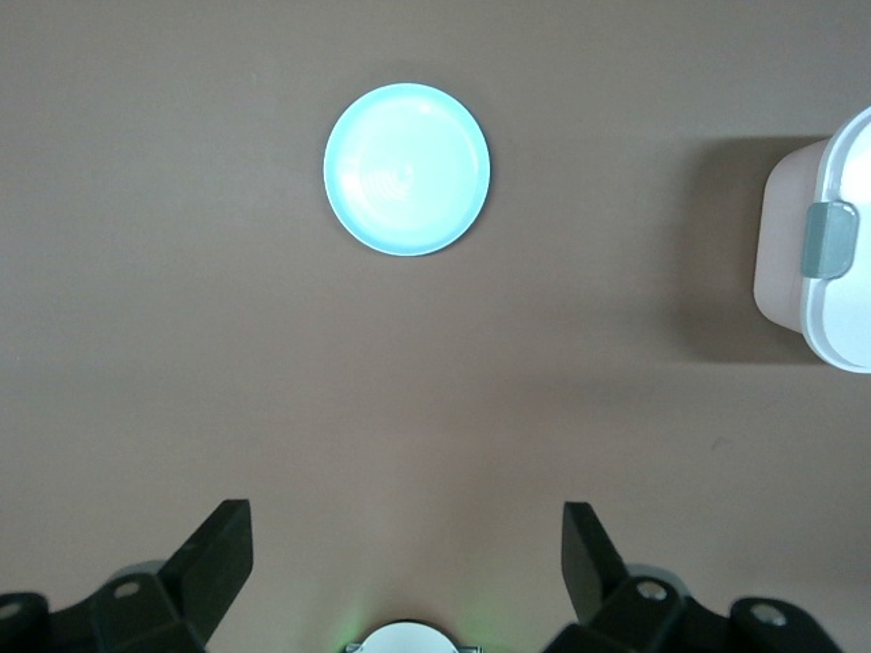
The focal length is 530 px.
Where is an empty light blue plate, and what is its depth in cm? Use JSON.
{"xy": [407, 169], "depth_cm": 59.5}
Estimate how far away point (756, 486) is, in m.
0.658
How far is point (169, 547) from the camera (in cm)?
70.3
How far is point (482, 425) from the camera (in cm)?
65.5
